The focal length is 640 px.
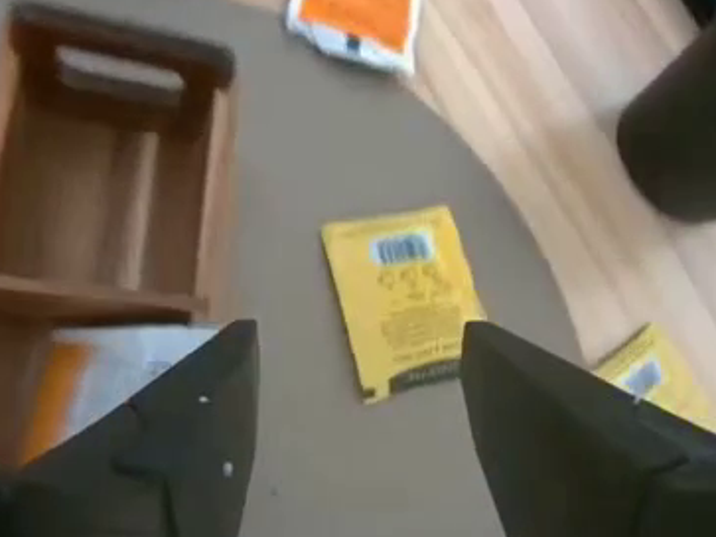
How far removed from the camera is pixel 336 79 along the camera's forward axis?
0.973ft

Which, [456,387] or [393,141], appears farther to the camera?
[393,141]

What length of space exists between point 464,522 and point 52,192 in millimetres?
202

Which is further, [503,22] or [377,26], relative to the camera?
[503,22]

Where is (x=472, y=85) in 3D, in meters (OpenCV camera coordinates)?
(0.058, -0.095, 0.332)

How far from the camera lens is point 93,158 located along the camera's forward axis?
0.231 m

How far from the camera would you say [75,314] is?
7.62 inches

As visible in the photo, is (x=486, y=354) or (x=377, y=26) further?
(x=377, y=26)

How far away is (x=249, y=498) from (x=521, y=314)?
0.147 metres

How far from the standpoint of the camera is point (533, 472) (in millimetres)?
85

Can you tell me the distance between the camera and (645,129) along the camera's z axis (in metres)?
0.342

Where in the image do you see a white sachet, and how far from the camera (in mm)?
[127, 372], 181 mm

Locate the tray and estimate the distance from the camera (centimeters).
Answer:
(77,235), 22.3 centimeters

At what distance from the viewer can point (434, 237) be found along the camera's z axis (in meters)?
0.287

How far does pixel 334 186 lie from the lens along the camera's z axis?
0.280 meters

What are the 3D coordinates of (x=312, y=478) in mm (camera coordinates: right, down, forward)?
(-17, 78, 241)

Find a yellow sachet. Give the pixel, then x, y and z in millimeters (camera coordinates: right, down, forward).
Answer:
(403, 299), at (18, 12, 271)

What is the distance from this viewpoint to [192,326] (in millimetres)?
188

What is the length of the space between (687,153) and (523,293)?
0.109 meters

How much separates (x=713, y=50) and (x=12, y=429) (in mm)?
326
